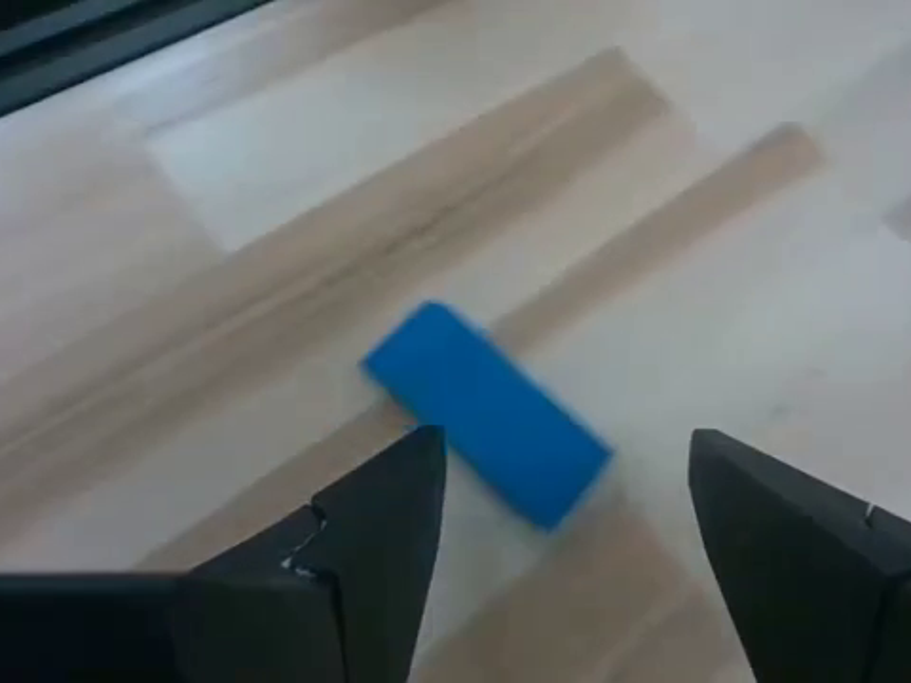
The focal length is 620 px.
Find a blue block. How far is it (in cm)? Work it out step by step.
Location: (439, 363)
Edges: (399, 328), (580, 496)
Size in the image = √((580 − 399)² + (496 − 328)²) = 247 px
True size ≈ 5.0 cm
Distance from the camera = focal length × true size / size in the image = 620 × 5.0 / 247 = 12.6 cm
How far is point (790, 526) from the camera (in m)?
0.074
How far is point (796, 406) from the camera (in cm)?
13.6
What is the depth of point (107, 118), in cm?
13.4
